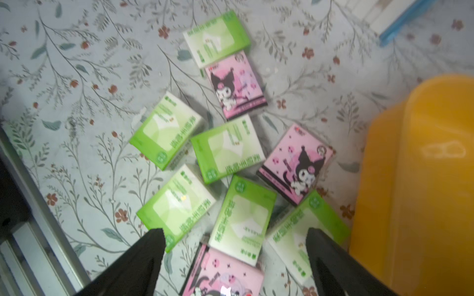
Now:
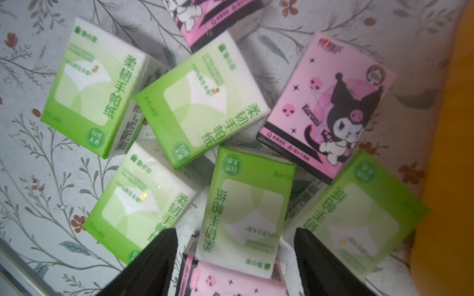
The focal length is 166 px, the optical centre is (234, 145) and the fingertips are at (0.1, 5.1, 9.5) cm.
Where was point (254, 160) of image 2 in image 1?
[253, 185]
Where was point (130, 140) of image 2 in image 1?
[176, 162]
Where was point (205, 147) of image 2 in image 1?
[226, 173]
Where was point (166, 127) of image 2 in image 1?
[205, 158]
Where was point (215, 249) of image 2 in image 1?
[222, 240]
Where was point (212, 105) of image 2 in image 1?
[234, 150]
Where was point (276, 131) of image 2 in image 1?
[268, 171]
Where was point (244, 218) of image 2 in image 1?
[243, 221]
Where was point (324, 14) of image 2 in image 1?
[300, 111]
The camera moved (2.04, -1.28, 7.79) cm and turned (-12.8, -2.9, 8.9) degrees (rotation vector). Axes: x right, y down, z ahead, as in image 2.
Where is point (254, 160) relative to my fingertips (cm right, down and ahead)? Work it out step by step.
Same point in image 1: (253, 185)
Lens distortion: small, but non-square pixels can throw off triangulation
Depth by eye ≈ 10.4 cm
Right of the camera = (x − centre x) × depth / focal length = (254 − 234) × 10.4 / 166 = 1.3 cm
Down from the camera = (y − centre y) × depth / focal length = (160 − 145) × 10.4 / 166 = 0.9 cm
Offset = (right, down, depth) − fingertips = (1.3, 0.9, 10.4) − (0.1, 5.1, 9.5) = (1.2, -4.2, 0.9) cm
Between the fingers? no
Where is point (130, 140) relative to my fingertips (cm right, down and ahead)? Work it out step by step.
Same point in image 1: (176, 162)
Lens distortion: small
Corrected for the turn = (176, 162) rotated by (12.8, 2.9, -8.9) degrees = (186, 133)
Shift in x = 186 − 130 = 56 px
Pixels from centre = 186 − 234 = -48 px
Depth = (focal length × move right − pixels from centre × move ahead) / shift = (166 × 2.04 − (-48) × 7.79) / 56 = (338.64 − (-373.92)) / 56 = 712.56 / 56 = 12.7 cm
Right of the camera = (x − centre x) × depth / focal length = (130 − 234) × 12.7 / 166 = -8.0 cm
Down from the camera = (y − centre y) × depth / focal length = (140 − 145) × 12.7 / 166 = -0.4 cm
Offset = (right, down, depth) − fingertips = (-8.0, -0.4, 12.7) − (0.1, 5.1, 9.5) = (-8.1, -5.5, 3.2) cm
Between the fingers? no
